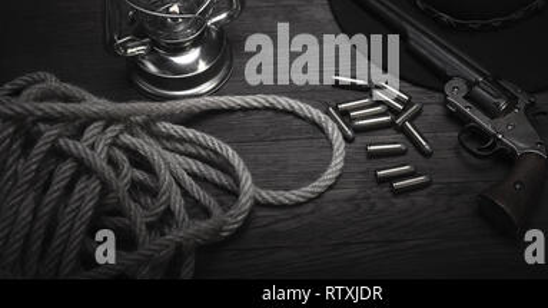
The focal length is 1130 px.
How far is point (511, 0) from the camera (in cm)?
116.7
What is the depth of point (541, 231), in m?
1.09
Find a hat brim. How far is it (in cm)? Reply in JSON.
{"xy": [498, 47], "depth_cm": 118.9}
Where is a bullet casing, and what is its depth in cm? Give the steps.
Location: (411, 184)
Edge pixels: (391, 188), (431, 179)
Apparent span = √((431 − 391)² + (188 − 179)²) = 41 px
True span ≈ 4.0 cm
Distance from the camera = focal length × true span / apparent span = 1130 × 4.0 / 41 = 110.2 cm
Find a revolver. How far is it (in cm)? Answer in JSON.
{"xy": [477, 112], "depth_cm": 113.6}
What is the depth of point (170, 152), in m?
1.12
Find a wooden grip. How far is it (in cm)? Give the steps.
Location: (515, 194)
Edge pixels: (494, 225), (540, 155)
Apparent span = √((540 − 494)² + (225 − 155)²) = 84 px
True span ≈ 8.0 cm
Distance from the camera = focal length × true span / apparent span = 1130 × 8.0 / 84 = 107.6 cm
